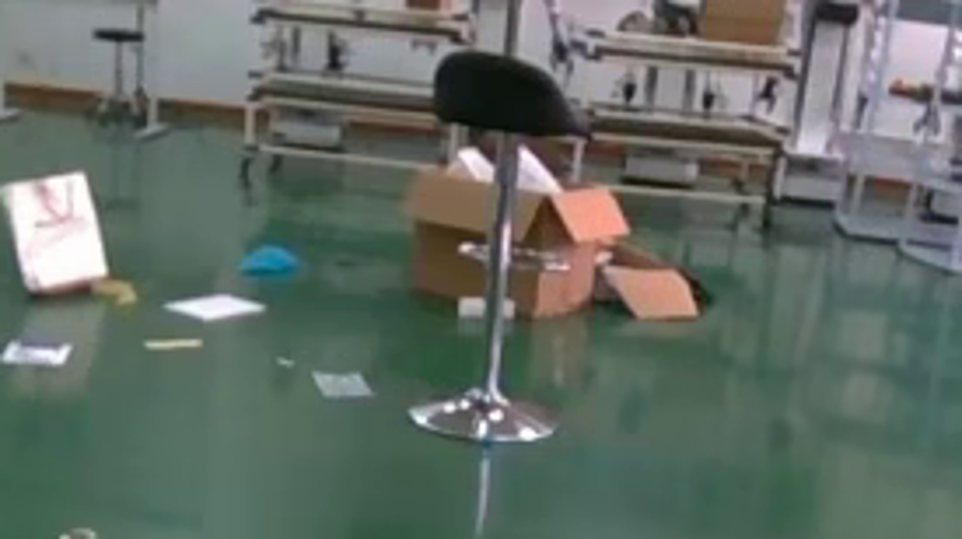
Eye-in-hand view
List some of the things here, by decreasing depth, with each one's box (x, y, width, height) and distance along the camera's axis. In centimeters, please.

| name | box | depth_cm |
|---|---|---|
| open cardboard box | [406, 168, 220, 150] | 436.4 |
| white paper bag | [0, 172, 108, 122] | 406.8 |
| black bar stool | [409, 49, 175, 395] | 293.2 |

